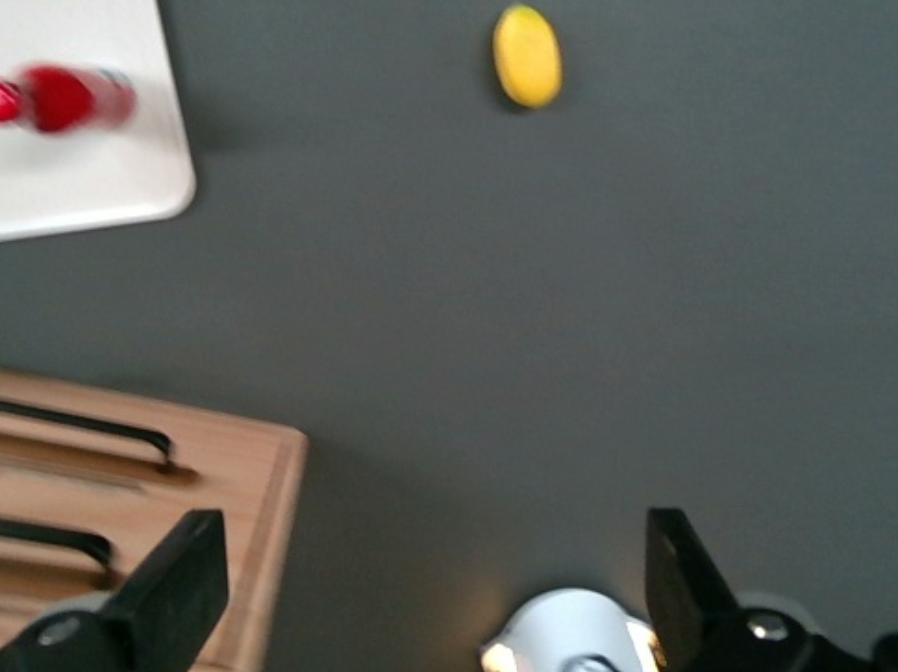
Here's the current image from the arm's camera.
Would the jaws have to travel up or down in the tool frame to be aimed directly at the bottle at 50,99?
Up.

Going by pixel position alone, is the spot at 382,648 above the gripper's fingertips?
No.

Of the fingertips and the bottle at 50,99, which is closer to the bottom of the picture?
The fingertips.

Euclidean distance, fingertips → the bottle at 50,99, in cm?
44.5cm.

